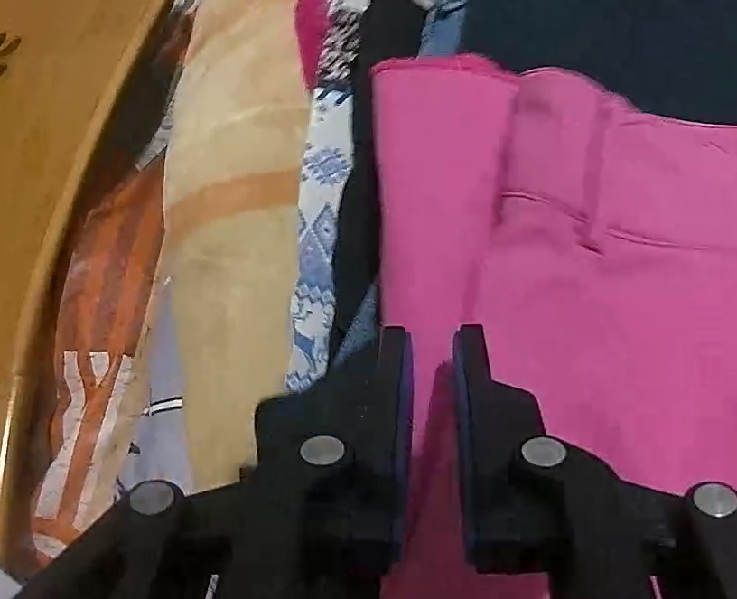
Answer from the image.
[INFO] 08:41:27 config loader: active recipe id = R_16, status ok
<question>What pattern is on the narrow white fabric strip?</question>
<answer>Blue snowflakes, diamonds and an animal figure</answer>
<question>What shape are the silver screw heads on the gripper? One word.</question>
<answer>Round</answer>
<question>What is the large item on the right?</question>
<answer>It is a pink garment that looks like a pair of pants.</answer>
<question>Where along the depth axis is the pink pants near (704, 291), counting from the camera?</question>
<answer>14.3 cm</answer>
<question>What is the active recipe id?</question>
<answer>The active recipe id is R_16.</answer>
